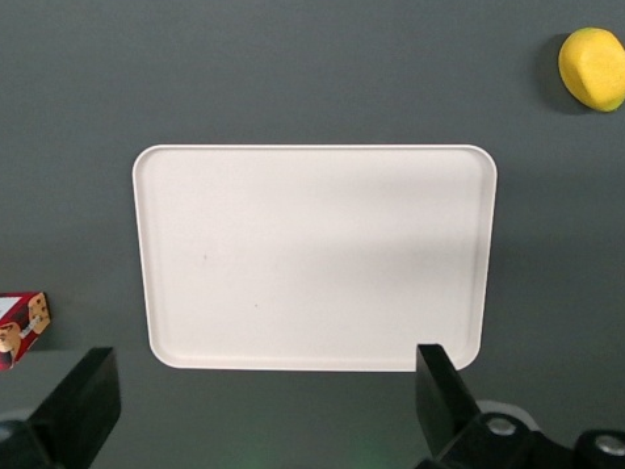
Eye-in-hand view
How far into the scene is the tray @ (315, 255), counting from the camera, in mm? 560 millimetres
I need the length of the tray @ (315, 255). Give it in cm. 38.2 centimetres
